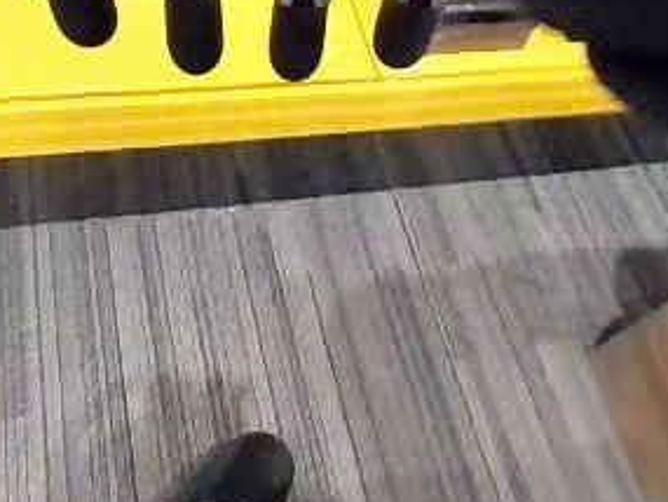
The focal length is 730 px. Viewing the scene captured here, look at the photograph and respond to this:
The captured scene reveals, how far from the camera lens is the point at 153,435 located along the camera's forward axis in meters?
0.589

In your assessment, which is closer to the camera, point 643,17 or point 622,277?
point 643,17

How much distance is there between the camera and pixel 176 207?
68.7cm

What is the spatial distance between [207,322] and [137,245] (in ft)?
0.325

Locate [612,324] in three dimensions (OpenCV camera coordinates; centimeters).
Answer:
(25.9, 6.9, 73.2)

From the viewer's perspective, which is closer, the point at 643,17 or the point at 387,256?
the point at 643,17

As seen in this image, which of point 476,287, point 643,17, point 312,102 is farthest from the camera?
point 476,287

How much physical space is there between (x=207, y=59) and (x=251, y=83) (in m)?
0.375

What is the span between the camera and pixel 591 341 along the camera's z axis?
0.718 meters

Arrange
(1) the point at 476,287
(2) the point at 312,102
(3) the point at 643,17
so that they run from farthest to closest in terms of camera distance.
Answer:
1. (1) the point at 476,287
2. (2) the point at 312,102
3. (3) the point at 643,17

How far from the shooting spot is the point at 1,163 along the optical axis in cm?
66.7

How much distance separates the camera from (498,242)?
748 millimetres

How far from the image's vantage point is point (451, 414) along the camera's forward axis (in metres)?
0.655

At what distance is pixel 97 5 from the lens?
0.149 metres

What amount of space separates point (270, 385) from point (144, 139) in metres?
0.237

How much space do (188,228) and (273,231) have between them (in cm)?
8.0

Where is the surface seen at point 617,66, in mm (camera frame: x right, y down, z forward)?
(33, -22, 91)

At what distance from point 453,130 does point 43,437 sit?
0.511 meters

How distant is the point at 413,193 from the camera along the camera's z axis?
75.4cm

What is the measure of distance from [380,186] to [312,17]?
59.7 cm

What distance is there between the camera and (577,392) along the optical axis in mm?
689

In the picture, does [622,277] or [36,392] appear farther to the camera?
[622,277]

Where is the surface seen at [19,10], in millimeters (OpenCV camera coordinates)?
(-226, -173, 505)
